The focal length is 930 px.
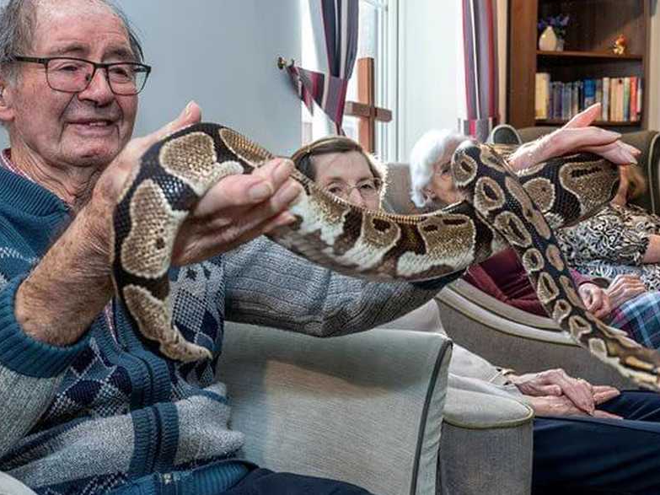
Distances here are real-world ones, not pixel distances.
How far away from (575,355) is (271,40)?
170cm

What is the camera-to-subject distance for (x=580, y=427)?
199 centimetres

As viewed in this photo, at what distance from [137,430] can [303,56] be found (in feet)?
9.73

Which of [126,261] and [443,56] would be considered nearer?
[126,261]

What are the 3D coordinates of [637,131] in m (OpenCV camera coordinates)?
(1.97, -0.74, 6.00)

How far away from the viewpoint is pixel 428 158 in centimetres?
289

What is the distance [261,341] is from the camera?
184 cm

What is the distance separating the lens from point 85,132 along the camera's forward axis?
1.59m

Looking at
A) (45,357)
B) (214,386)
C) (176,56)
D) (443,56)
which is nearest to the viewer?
(45,357)

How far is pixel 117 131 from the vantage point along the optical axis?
1630 mm

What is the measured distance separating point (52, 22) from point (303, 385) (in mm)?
791

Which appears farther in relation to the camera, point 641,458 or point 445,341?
point 641,458

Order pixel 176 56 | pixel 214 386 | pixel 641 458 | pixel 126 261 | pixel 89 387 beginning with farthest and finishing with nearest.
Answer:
pixel 176 56, pixel 641 458, pixel 214 386, pixel 89 387, pixel 126 261

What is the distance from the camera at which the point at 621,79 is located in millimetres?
6498

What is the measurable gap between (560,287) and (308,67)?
305 centimetres

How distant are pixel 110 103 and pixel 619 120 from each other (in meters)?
5.51

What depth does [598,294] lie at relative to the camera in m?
2.90

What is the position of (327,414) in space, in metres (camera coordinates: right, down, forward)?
(0.00, 0.31, 1.70)

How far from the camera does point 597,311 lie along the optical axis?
2.87 m

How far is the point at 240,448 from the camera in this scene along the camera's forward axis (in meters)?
1.64

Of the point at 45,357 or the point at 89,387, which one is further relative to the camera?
the point at 89,387

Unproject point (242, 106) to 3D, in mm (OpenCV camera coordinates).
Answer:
(-311, -500, 3285)

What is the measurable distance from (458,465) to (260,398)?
39 centimetres
